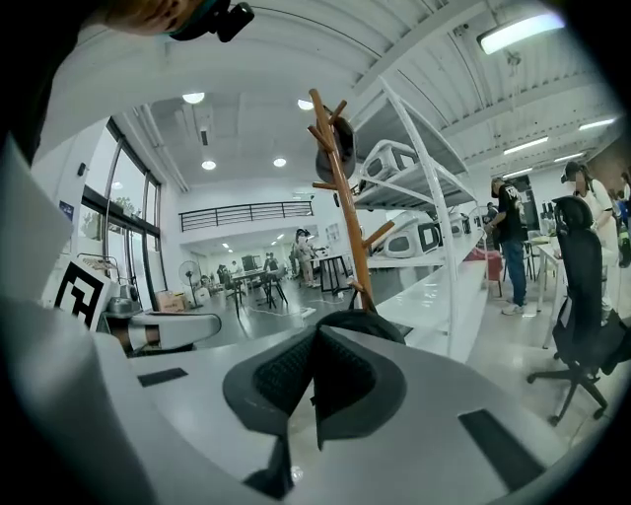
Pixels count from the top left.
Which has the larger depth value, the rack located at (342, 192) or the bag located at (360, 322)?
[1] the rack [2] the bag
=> [1] the rack
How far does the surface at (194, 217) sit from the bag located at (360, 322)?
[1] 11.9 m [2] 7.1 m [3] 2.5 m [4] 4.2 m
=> [2] 7.1 m
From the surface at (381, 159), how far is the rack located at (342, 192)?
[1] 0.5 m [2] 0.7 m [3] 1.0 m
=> [1] 0.5 m
